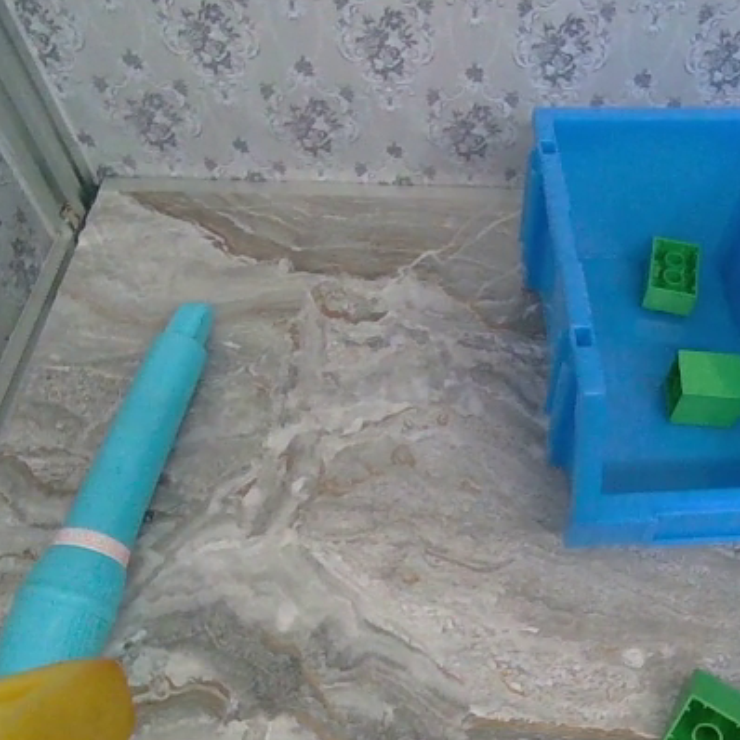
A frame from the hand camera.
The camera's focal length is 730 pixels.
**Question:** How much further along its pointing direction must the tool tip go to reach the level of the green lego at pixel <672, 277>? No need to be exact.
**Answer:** About 41 centimeters.

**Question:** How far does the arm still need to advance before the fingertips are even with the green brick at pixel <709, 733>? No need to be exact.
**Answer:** About 17 centimeters.

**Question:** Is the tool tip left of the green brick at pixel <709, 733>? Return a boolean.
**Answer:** True

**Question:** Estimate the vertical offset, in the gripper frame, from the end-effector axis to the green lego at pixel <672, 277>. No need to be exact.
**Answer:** Down 5 centimeters.

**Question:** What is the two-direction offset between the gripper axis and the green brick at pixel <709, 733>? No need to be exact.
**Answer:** Right 10 centimeters, down 20 centimeters.

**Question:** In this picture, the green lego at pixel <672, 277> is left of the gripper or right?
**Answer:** Right.

